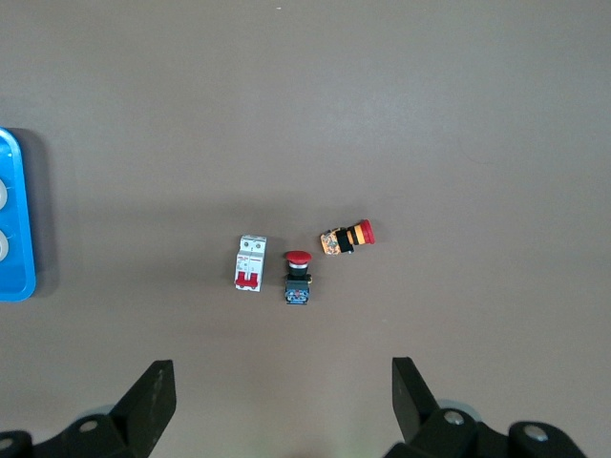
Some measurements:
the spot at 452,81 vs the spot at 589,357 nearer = The spot at 452,81.
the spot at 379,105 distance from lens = 21.0 inches.
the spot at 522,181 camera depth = 21.8 inches.
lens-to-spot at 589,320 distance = 23.5 inches.
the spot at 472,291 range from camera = 23.2 inches.
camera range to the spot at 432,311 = 23.4 inches.
